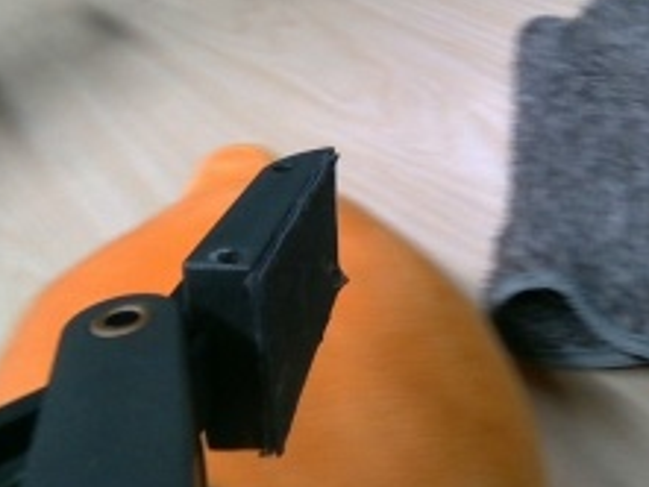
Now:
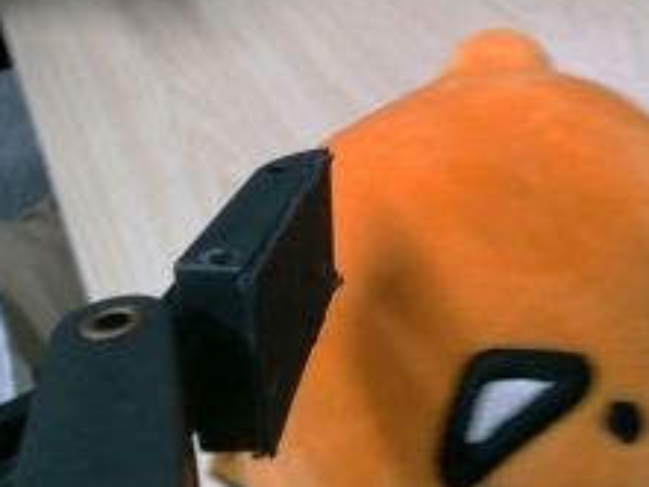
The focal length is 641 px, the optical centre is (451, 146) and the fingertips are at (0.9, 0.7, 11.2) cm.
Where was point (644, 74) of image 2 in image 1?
[448, 149]
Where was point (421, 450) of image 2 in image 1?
out of view
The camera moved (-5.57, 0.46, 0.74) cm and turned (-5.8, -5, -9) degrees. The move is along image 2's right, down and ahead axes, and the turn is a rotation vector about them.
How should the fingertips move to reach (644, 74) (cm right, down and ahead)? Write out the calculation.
Same point in image 1: (448, 149)
Lens distortion: small
With the camera's turn undone = (448, 149) rotated by (5.8, 5, 9) degrees = (509, 88)
Disparity in x = 509 - 644 = -135 px
Pixels from centre = 509 - 451 = 58 px
Depth = (focal length * move right - pixels from centre * move ahead) / disparity = (641 * (-5.57) - 58 * 0.74) / (-135) = (-3570.37 - 42.92) / (-135) = -3613.29 / (-135) = 26.8 cm
Right of the camera = (x - centre x) * depth / focal length = (644 - 451) * 26.8 / 641 = 8.1 cm
Down from the camera = (y - centre y) * depth / focal length = (74 - 146) * 26.8 / 641 = -3.0 cm
Offset = (right, down, depth) - fingertips = (8.1, -3.0, 26.8) - (0.9, 0.7, 11.2) = (7.2, -3.7, 15.6) cm
Would the fingertips close on that exact spot? no
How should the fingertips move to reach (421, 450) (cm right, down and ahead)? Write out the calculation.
Same point in image 1: out of view, so can't triangulate
Depth by eye: about 14.5 cm
Right of the camera = (x - centre x) * depth / focal length = (421 - 451) * 14.5 / 641 = -0.7 cm
Down from the camera = (y - centre y) * depth / focal length = (450 - 146) * 14.5 / 641 = 6.9 cm
Offset = (right, down, depth) - fingertips = (-0.7, 6.9, 14.5) - (0.9, 0.7, 11.2) = (-1.6, 6.2, 3.3) cm
Would the fingertips close on that exact spot? no
